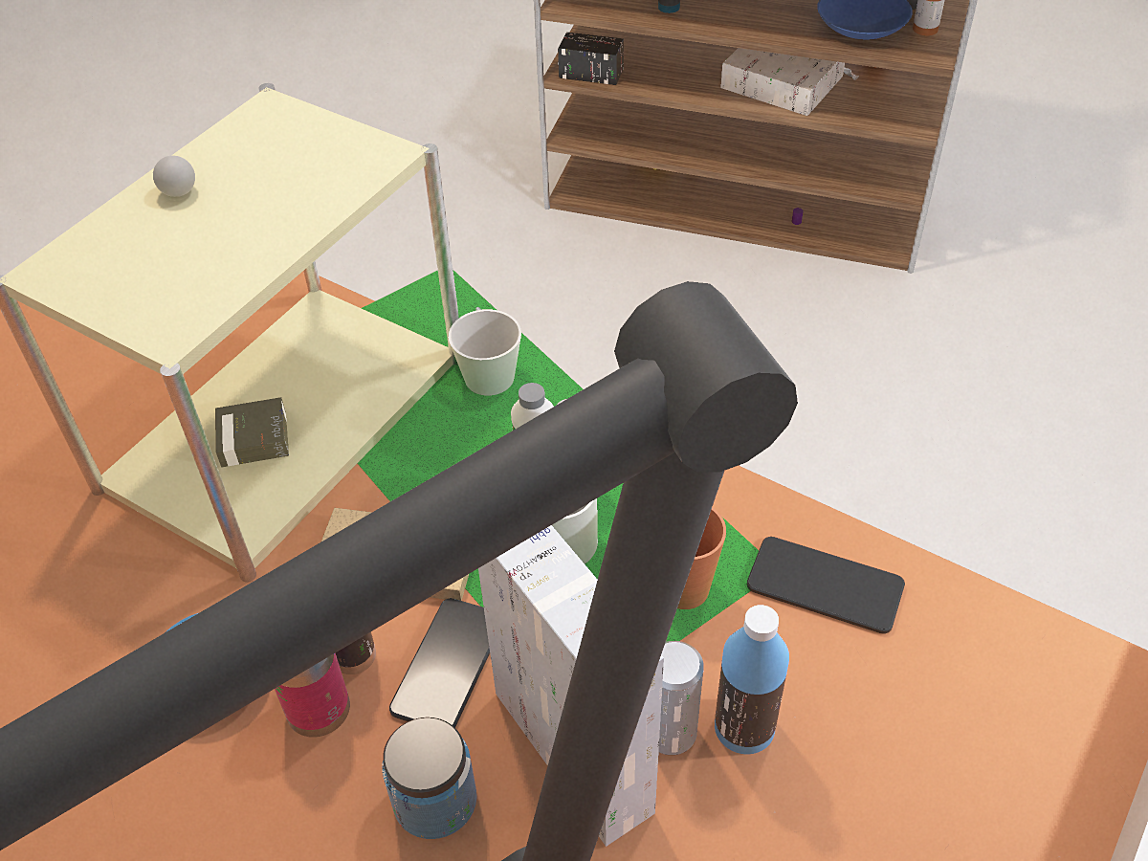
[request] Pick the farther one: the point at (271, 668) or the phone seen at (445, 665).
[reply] phone seen at (445, 665)
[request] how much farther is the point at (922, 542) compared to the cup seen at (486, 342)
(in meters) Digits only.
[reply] 0.59
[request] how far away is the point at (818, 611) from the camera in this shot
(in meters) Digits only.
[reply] 1.33
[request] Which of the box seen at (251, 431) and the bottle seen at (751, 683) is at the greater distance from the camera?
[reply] box
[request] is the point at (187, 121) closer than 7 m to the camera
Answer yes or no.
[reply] yes
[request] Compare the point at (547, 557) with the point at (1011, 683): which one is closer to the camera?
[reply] point at (547, 557)
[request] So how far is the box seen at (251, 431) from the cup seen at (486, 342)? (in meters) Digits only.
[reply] 0.32
